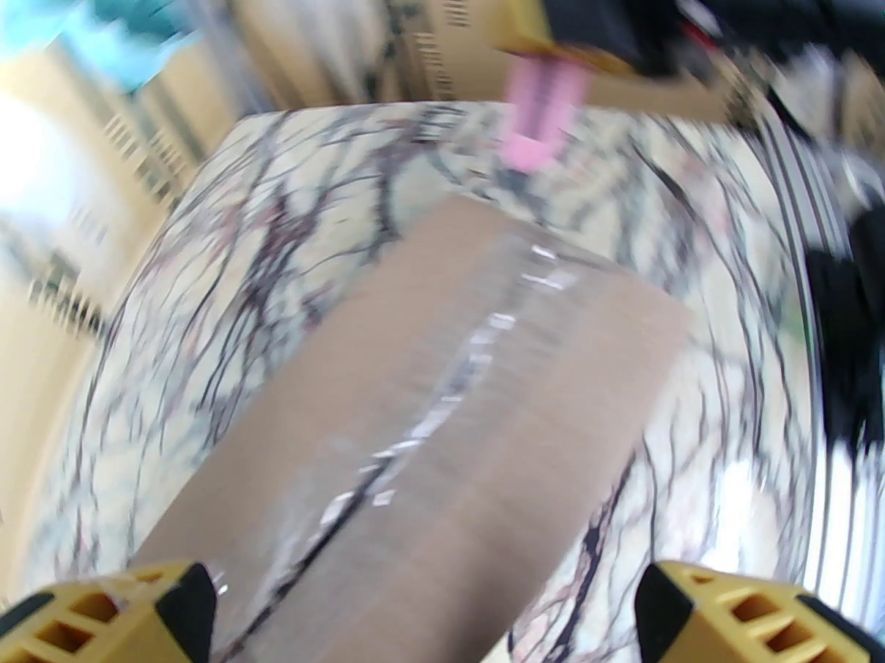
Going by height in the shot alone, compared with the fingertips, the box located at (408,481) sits higher.
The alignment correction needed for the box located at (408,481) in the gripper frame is 0.2 centimeters to the right and 2.8 centimeters down.
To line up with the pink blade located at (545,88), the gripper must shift right.
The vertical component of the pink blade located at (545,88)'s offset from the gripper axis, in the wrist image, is 10.2 centimeters up.
